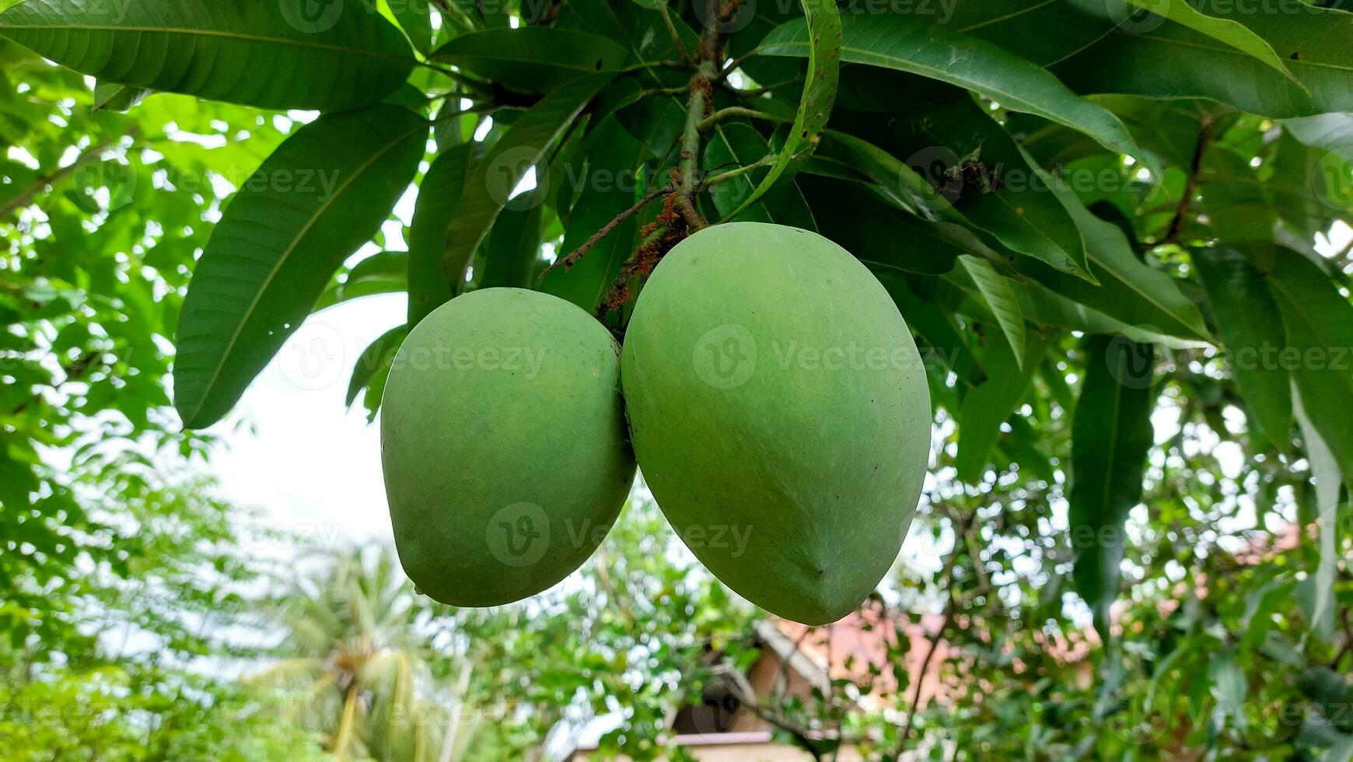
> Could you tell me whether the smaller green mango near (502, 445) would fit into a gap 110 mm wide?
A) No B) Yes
B
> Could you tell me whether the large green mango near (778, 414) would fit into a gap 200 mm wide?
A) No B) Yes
B
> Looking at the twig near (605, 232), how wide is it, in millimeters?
3 mm
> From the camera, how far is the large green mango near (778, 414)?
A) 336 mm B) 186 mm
A
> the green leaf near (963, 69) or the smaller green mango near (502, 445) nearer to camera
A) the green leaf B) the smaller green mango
B
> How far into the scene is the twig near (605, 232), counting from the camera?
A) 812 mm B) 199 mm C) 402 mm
C
